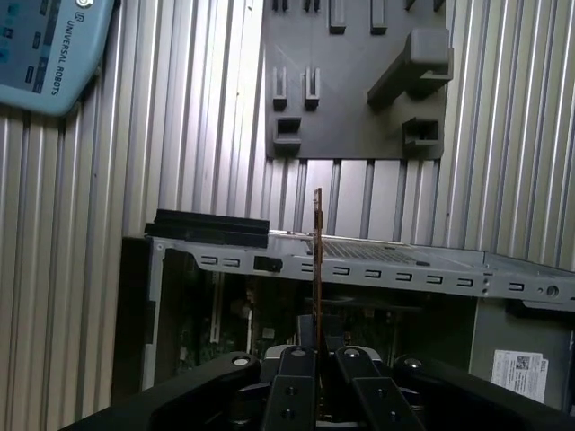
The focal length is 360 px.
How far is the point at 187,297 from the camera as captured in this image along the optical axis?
0.40 meters

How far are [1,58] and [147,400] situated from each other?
0.44 m

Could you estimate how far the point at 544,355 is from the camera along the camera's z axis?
268mm

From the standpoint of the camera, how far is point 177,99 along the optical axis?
404 mm

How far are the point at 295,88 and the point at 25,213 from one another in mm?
342

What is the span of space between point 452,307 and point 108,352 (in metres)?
0.38

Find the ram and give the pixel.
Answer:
(318, 260)

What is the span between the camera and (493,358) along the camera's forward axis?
267 mm

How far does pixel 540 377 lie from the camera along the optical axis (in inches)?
10.60

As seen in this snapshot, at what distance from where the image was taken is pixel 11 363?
1.365 feet

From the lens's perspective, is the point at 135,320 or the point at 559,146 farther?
the point at 559,146

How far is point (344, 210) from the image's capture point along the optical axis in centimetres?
41.6

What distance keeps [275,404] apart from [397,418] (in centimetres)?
2.9

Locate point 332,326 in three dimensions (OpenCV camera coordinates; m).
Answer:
(0.019, 0.045, 0.150)

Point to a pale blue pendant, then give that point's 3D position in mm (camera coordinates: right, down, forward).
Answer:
[46, 46], at (-255, -183, 370)

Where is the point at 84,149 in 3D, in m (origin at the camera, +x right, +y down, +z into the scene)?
(-0.232, -0.080, 0.403)

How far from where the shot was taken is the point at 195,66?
0.40 m

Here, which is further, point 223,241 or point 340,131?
point 340,131

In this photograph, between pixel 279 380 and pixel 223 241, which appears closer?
pixel 279 380
